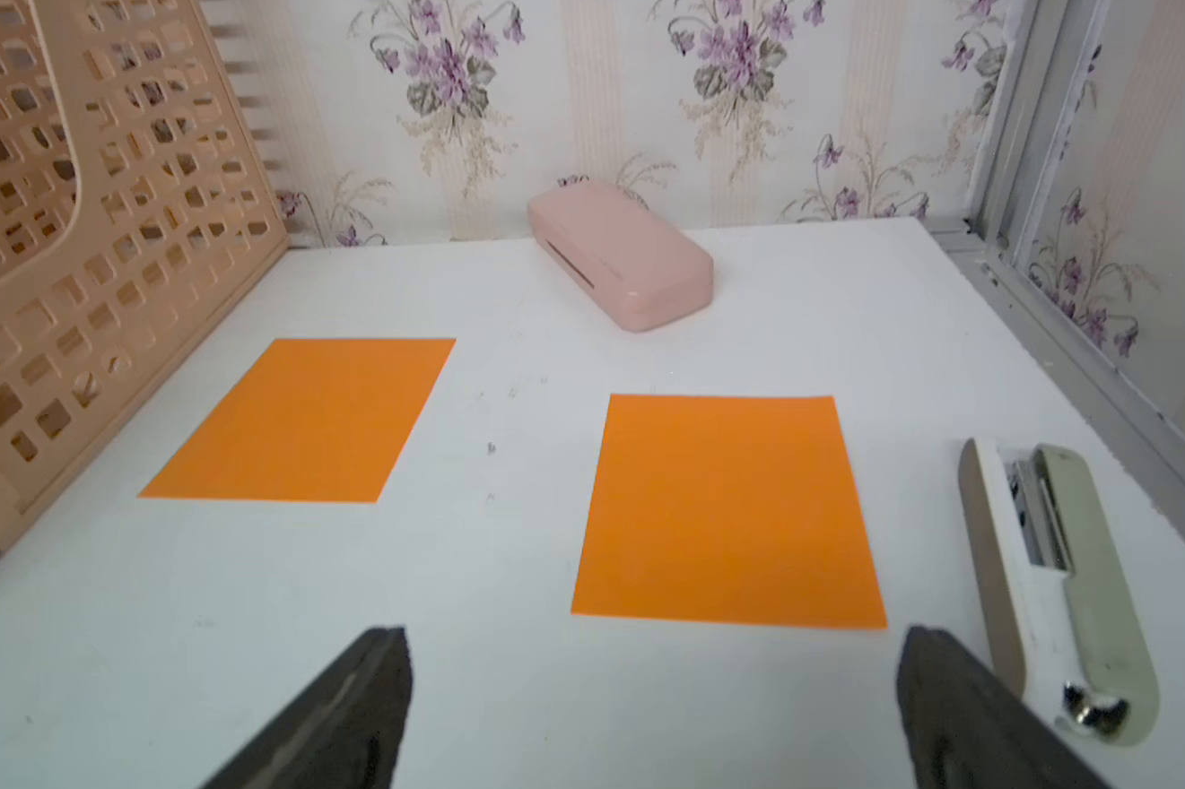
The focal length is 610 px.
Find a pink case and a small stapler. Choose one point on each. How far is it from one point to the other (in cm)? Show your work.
Pink case: at (646, 273), depth: about 37.8 cm
Small stapler: at (1070, 659), depth: about 19.3 cm
Offset in the image plane: about 18.5 cm
Depth offset = 37.8 - 19.3 = 18.5 cm
Distance = sqrt(offset in the image plane^2 + depth offset^2) = sqrt(18.5^2 + 18.5^2) = 26.2 cm
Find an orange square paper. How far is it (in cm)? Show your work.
Location: (723, 535)
Opposite edges: (590, 510), (860, 513)
Apparent size = sqrt((860 - 590)^2 + (513 - 510)^2) = 270 px
Actual size: about 11.8 cm
Distance from the camera = focal length * actual size / apparent size = 610 * 11.8 / 270 = 26.7 cm
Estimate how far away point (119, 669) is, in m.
0.224
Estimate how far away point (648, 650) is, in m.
0.220
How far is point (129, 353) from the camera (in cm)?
33.2
